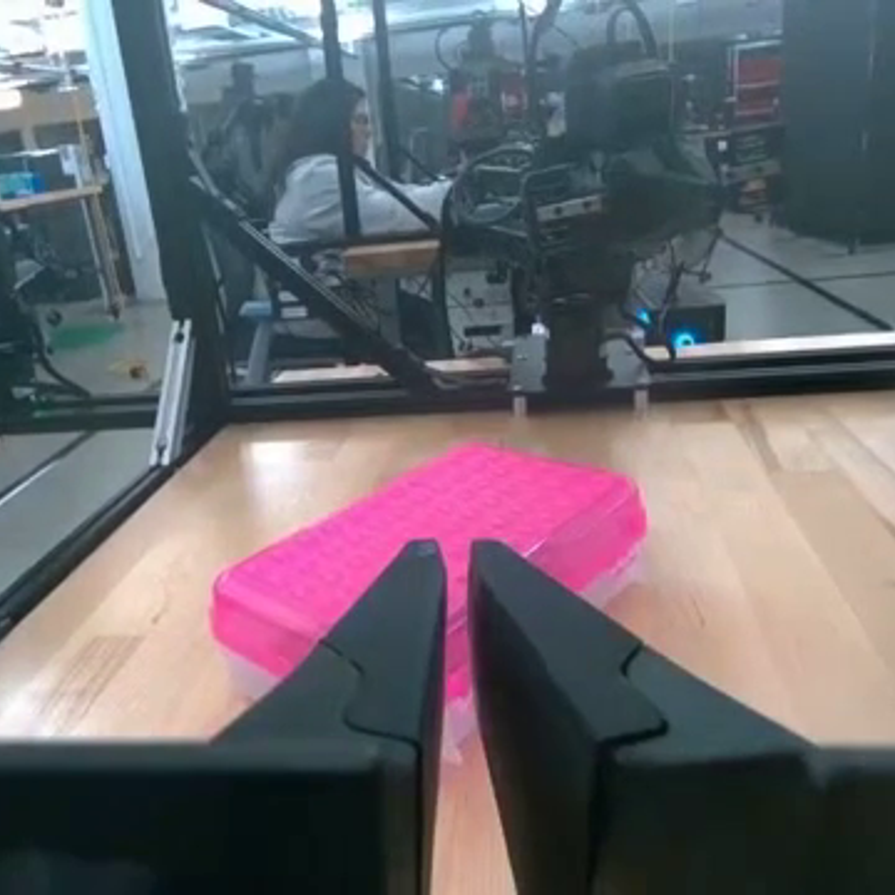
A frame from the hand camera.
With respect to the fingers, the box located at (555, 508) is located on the right.
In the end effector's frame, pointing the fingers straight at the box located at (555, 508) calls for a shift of 7.4 cm to the right and 11.8 cm down.
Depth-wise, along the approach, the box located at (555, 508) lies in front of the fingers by 27.5 cm.
